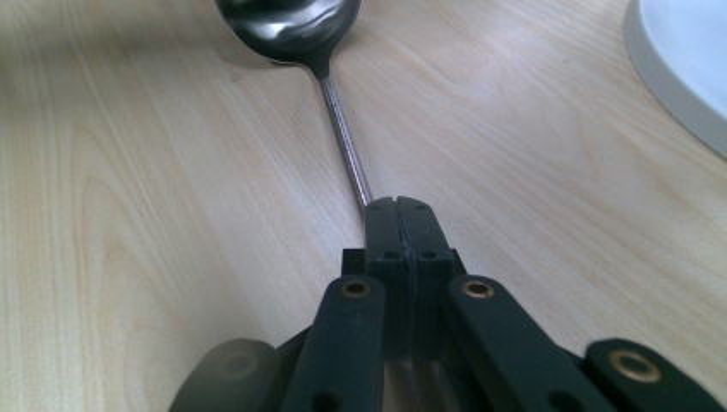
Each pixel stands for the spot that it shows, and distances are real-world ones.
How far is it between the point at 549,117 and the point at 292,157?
4.28 inches

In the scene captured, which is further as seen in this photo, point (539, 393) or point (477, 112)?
point (477, 112)

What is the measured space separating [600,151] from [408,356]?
4.49 inches

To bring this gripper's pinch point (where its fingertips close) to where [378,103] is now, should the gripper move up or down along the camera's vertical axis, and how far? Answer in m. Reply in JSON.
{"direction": "up", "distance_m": 0.055}

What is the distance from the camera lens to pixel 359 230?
0.136 metres

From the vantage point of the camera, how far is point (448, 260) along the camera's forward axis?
0.259ft

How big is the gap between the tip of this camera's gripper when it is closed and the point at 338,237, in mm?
29

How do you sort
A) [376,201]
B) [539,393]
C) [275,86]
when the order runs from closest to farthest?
[539,393] → [376,201] → [275,86]

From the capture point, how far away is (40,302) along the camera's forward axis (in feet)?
0.446

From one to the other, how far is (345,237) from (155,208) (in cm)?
8.2

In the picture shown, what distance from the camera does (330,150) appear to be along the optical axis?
0.158 m

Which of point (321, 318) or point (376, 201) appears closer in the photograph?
point (321, 318)

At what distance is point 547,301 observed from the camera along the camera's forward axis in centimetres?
11.5

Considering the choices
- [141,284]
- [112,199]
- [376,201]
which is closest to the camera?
[376,201]

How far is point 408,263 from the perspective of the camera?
0.082 meters

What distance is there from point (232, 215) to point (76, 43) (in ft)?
0.593

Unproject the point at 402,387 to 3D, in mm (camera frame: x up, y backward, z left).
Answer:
(-43, -88, -9)

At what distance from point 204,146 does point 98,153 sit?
0.174 feet

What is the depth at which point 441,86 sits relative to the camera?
170 millimetres

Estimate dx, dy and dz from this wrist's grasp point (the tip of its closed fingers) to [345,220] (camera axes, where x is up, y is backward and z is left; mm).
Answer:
(3, -27, 15)

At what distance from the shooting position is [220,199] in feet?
0.496

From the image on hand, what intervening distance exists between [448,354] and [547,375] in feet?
0.091

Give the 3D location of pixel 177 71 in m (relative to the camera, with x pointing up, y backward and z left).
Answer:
(0.073, -0.200, 0.100)

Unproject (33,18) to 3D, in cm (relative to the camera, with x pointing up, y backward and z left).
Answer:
(12.7, -24.9, 22.1)

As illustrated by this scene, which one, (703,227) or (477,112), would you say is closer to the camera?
(703,227)

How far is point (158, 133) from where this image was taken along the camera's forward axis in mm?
176

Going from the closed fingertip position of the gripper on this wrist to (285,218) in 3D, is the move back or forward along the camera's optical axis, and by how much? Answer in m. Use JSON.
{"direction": "forward", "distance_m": 0.030}
